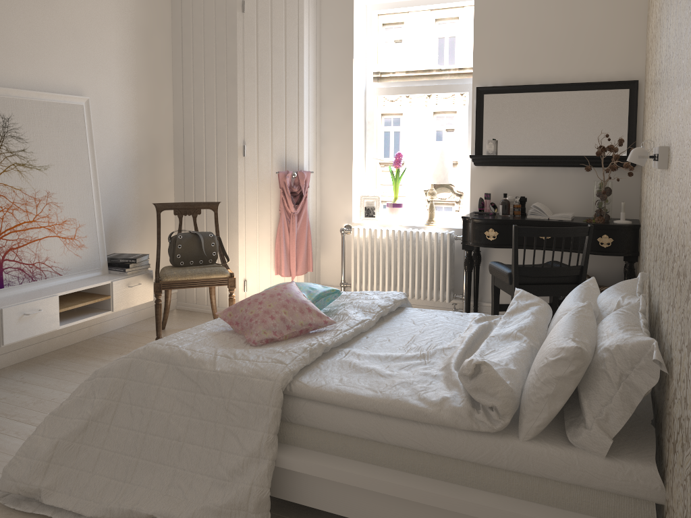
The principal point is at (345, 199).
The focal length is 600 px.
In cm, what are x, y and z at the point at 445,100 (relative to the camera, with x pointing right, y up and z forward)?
(78, 78, 469)

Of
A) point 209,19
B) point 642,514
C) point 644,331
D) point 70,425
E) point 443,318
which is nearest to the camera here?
point 642,514

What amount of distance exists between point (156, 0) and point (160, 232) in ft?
5.76

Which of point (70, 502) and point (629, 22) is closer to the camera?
point (70, 502)

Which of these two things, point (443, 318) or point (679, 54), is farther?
point (443, 318)

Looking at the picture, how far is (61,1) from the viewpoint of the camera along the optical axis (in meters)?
3.72

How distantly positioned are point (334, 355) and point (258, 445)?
18.4 inches

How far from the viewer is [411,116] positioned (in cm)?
481

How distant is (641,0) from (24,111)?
3887 millimetres

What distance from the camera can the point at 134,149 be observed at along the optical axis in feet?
14.2

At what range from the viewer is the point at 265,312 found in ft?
7.71

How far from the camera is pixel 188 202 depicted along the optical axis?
14.2 feet

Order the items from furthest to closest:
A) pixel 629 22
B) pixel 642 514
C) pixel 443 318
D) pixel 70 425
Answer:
pixel 629 22 → pixel 443 318 → pixel 70 425 → pixel 642 514

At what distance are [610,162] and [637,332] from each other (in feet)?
8.35

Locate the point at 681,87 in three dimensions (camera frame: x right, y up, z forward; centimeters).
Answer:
(86, 28, 151)

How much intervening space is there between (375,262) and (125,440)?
2694mm

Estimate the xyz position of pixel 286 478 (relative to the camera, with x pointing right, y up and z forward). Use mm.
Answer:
(-193, -912, 1942)

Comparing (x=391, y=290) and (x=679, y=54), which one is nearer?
(x=679, y=54)

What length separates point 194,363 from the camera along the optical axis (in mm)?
2122

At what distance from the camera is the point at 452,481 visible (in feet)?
5.72

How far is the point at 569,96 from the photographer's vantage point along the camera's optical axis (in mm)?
4067

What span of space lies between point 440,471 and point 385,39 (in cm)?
379

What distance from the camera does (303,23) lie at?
4560 mm
